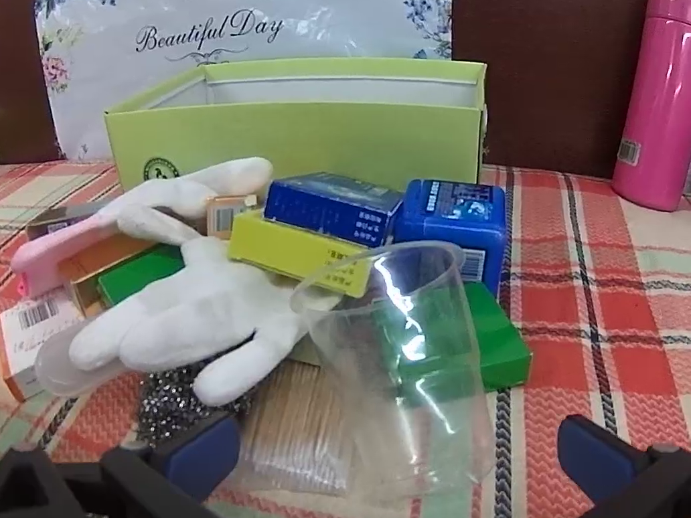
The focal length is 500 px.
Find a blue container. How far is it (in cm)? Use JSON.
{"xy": [341, 207], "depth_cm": 21.2}
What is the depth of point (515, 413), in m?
0.215
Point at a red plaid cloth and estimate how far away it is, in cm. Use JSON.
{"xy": [657, 325], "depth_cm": 26.0}
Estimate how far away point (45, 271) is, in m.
0.217
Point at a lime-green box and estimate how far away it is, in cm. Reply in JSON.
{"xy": [389, 123], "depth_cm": 28.8}
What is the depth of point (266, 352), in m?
0.182
